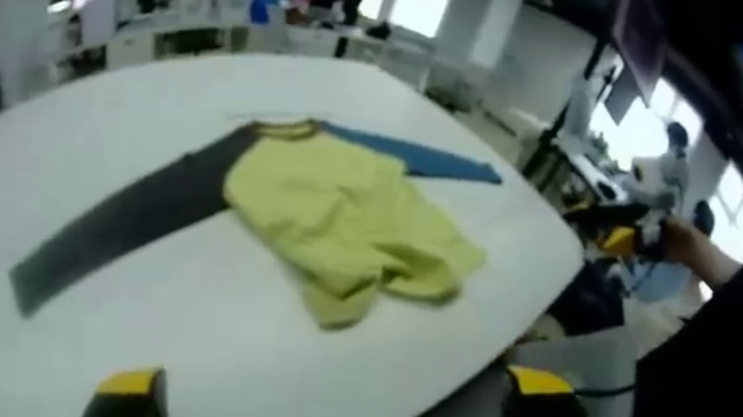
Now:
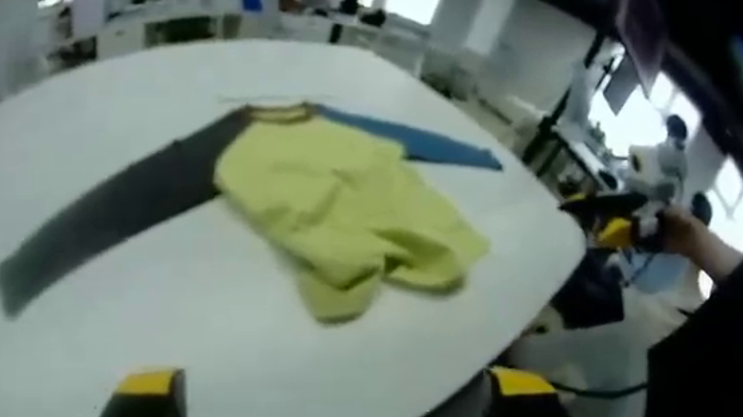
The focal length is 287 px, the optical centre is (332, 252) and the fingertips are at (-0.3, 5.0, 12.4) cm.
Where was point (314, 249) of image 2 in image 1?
[316, 261]
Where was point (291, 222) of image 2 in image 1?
[296, 236]
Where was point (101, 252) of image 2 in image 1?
[113, 259]
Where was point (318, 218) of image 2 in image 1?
[321, 232]
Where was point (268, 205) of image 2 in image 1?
[274, 219]
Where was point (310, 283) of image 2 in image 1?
[313, 292]
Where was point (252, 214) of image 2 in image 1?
[259, 227]
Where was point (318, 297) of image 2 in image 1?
[321, 305]
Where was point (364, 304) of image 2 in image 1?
[361, 312]
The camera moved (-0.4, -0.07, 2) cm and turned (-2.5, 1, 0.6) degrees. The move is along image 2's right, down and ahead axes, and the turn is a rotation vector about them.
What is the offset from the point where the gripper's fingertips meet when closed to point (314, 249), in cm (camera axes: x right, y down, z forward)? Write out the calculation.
In image 1: (316, 261)
Lens distortion: small
With the camera's turn undone = (316, 261) rotated by (2.5, -1, -0.6) degrees = (311, 249)
Parallax in x = 311 - 314 = -3 px, too small to triangulate
Depth ≈ 26.4 cm
Right of the camera = (x - centre x) * depth / focal length = (314 - 332) * 26.4 / 287 = -1.7 cm
Down from the camera = (y - centre y) * depth / focal length = (249 - 252) * 26.4 / 287 = -0.3 cm
From the fingertips = (right, down, depth) - fingertips = (-1.7, -0.3, 26.4) - (-0.3, 5.0, 12.4) = (-1.4, -5.3, 14.0) cm
Between the fingers? no
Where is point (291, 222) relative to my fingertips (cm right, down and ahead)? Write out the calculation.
In image 1: (296, 236)
Lens distortion: small
With the camera's turn undone = (296, 236) rotated by (2.5, -1, -0.6) degrees = (291, 224)
Parallax in y = 224 - 222 = 2 px, too small to triangulate
Depth ≈ 28.9 cm
Right of the camera = (x - centre x) * depth / focal length = (291 - 332) * 28.9 / 287 = -4.1 cm
Down from the camera = (y - centre y) * depth / focal length = (222 - 252) * 28.9 / 287 = -3.0 cm
From the fingertips = (right, down, depth) - fingertips = (-4.1, -3.0, 28.9) - (-0.3, 5.0, 12.4) = (-3.8, -8.0, 16.5) cm
Between the fingers? no
